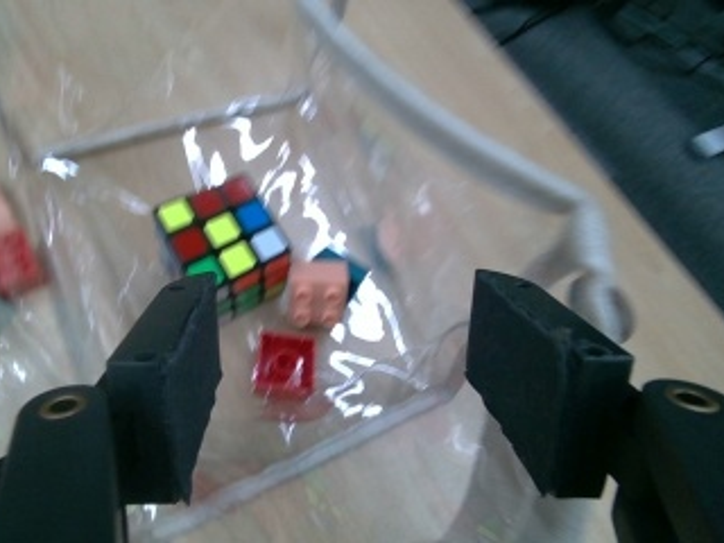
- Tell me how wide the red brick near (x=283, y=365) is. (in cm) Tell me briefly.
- Around 3.2 cm, I'd say.
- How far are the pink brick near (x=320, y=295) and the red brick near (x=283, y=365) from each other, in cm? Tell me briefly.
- ~4.4 cm
